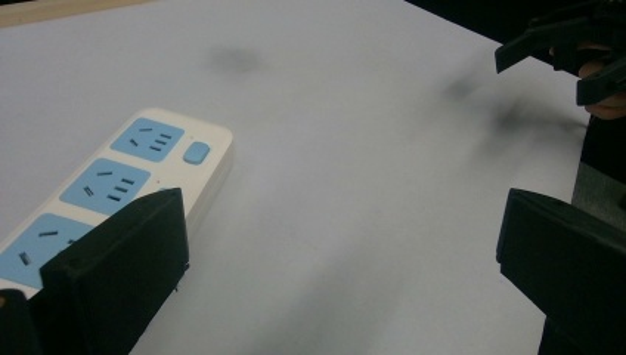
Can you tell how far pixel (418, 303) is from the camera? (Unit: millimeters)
200 mm

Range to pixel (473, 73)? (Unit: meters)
0.427 m

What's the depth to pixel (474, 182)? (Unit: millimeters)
286 mm

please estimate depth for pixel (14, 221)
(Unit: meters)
0.185 m

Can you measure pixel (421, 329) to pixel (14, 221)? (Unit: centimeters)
24.8 cm

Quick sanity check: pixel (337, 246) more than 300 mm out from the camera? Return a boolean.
false

